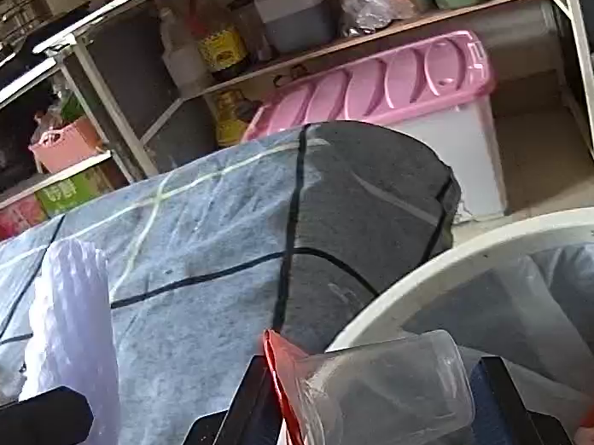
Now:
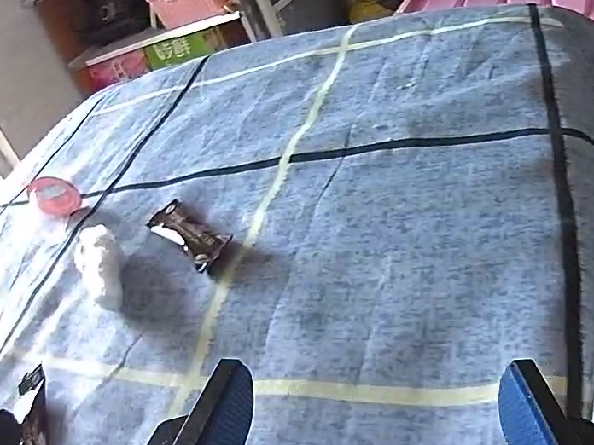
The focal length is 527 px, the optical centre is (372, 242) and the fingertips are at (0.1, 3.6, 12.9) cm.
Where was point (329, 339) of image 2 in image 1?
[121, 441]
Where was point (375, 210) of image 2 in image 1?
[155, 343]
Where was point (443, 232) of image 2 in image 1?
[192, 353]
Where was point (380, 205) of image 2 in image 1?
[158, 338]
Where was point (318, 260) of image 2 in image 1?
[118, 385]
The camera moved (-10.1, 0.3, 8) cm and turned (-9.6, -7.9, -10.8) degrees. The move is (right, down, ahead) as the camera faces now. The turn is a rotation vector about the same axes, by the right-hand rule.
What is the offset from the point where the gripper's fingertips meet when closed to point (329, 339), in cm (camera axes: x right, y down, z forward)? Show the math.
Same point in image 1: (121, 441)
Lens distortion: too large to triangulate
Depth ≈ 20.9 cm
Right of the camera = (x - centre x) · depth / focal length = (329 - 372) · 20.9 / 527 = -1.7 cm
Down from the camera = (y - centre y) · depth / focal length = (339 - 242) · 20.9 / 527 = 3.8 cm
From the fingertips = (right, down, depth) - fingertips = (-1.7, 3.8, 20.9) - (0.1, 3.6, 12.9) = (-1.8, 0.2, 8.0) cm
Between the fingers? no
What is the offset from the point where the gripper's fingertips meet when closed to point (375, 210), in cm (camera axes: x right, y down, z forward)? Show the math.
Same point in image 1: (155, 343)
Lens distortion: too large to triangulate
Depth ≈ 25.7 cm
Right of the camera = (x - centre x) · depth / focal length = (375 - 372) · 25.7 / 527 = 0.1 cm
Down from the camera = (y - centre y) · depth / focal length = (210 - 242) · 25.7 / 527 = -1.6 cm
From the fingertips = (right, down, depth) - fingertips = (0.1, -1.6, 25.7) - (0.1, 3.6, 12.9) = (0.0, -5.2, 12.8) cm
Between the fingers? no
